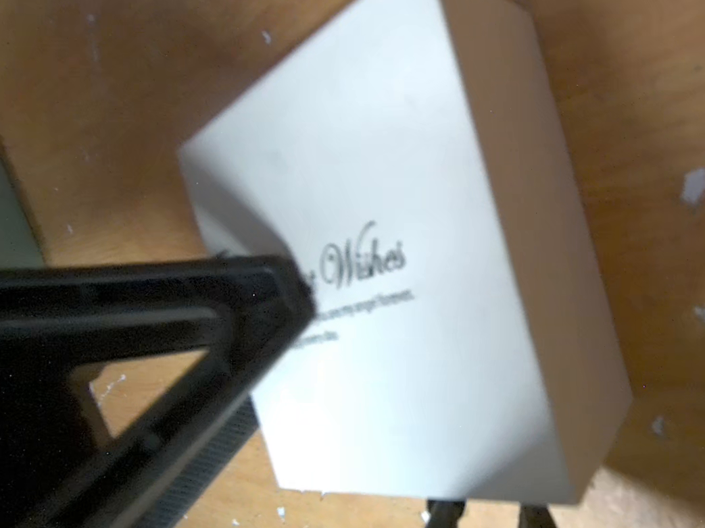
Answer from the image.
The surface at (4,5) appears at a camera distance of 28.3 cm.
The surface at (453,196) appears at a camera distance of 6.9 cm.
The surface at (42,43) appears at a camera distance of 25.9 cm.
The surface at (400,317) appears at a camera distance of 8.2 cm.
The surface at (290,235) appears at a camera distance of 9.9 cm.
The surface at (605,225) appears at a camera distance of 8.1 cm.
